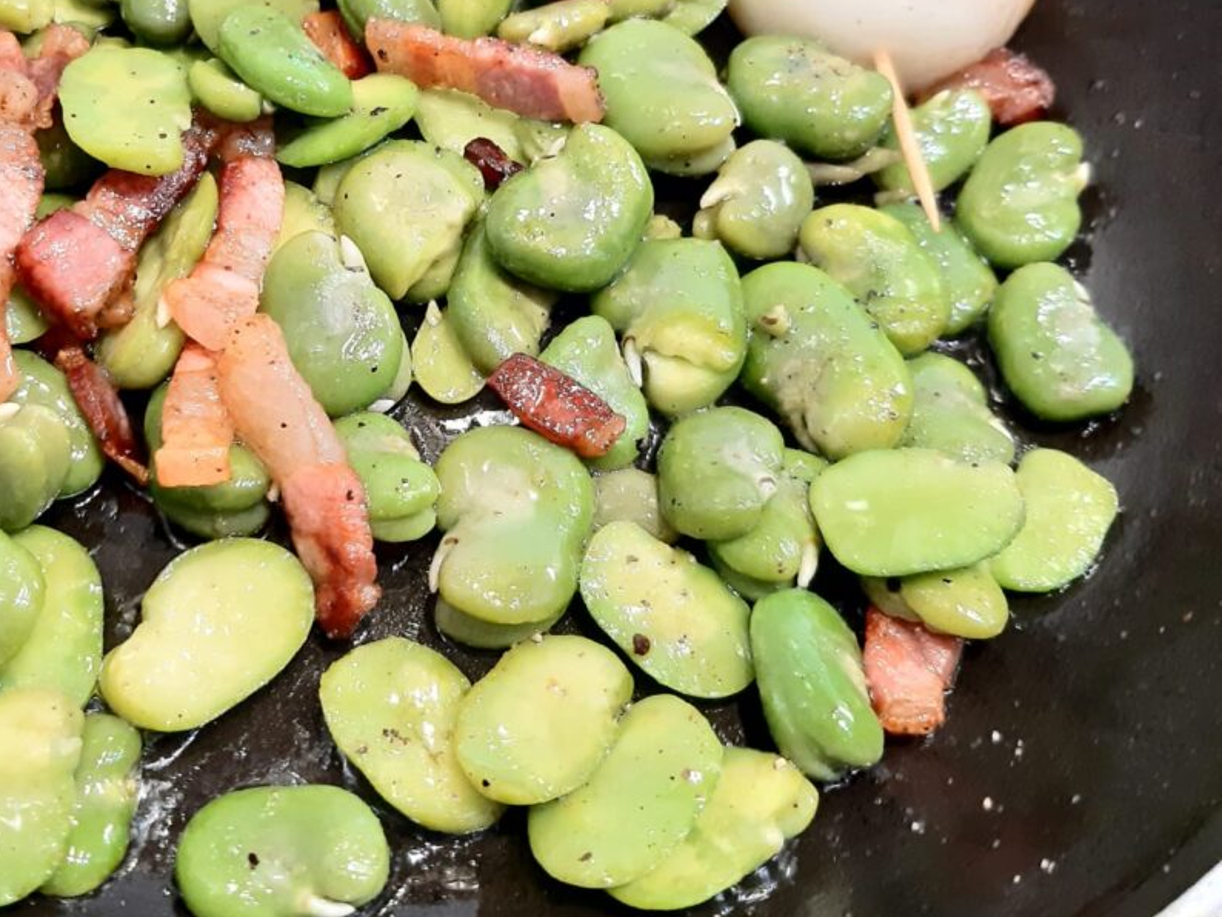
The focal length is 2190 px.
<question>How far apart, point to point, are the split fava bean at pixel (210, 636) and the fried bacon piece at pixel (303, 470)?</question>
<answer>22 millimeters.</answer>
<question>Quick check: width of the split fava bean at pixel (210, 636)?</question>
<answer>17 millimeters.</answer>
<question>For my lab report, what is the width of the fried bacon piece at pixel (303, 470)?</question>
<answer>9 millimeters.</answer>
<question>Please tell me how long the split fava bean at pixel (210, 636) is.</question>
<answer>27 millimeters.</answer>
